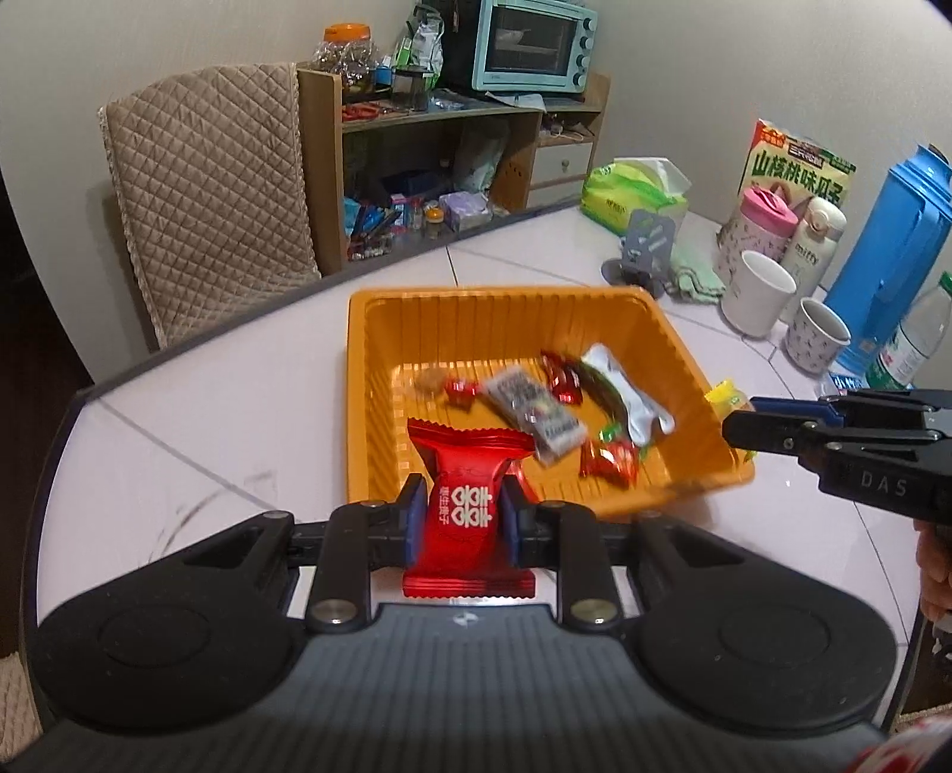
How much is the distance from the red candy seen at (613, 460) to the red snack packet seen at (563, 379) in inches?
3.4 inches.
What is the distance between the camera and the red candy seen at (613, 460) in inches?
12.6 inches.
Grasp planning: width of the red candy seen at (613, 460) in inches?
1.2 inches.
